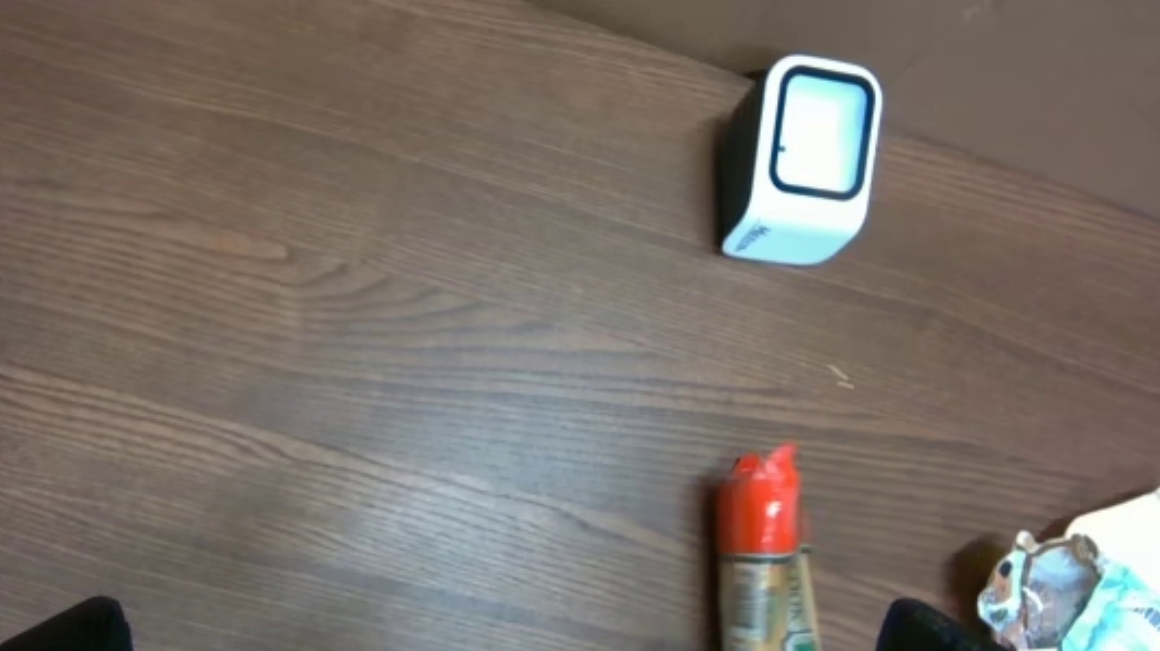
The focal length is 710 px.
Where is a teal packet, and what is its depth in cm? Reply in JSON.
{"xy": [1124, 641], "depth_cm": 47.5}
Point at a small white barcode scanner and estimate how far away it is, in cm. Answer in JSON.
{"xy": [796, 159], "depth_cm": 47.7}
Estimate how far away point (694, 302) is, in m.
0.517
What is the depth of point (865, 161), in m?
0.485
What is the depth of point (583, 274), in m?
0.505
